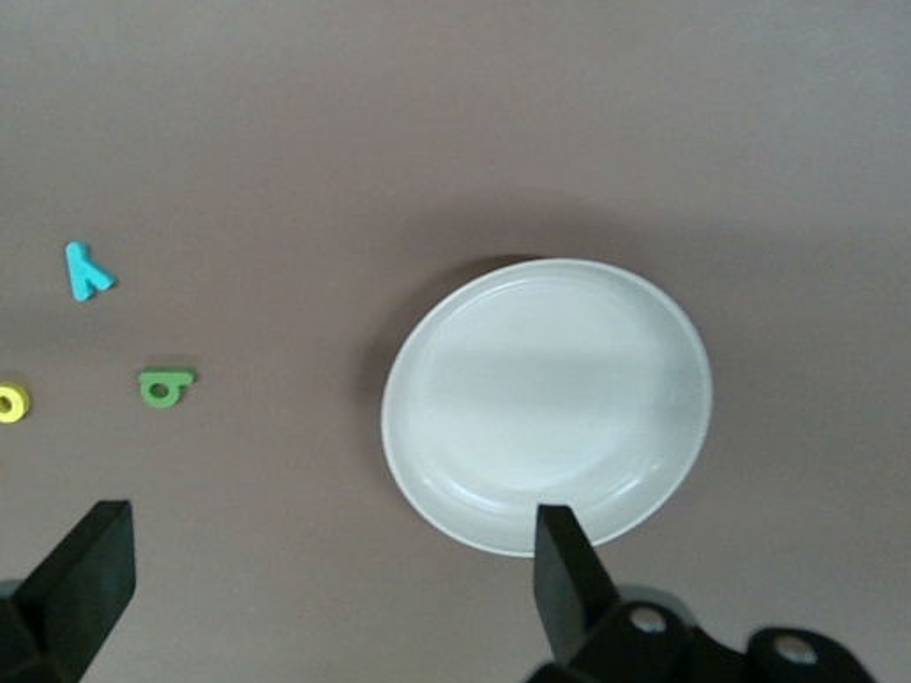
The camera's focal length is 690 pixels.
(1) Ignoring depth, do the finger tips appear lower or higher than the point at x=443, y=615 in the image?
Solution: higher
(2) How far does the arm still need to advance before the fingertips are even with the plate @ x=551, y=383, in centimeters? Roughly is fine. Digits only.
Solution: 26
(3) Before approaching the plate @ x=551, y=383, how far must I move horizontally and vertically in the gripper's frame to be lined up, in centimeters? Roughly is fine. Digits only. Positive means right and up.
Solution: (12, -4)
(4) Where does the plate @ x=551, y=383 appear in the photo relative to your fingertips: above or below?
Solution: above
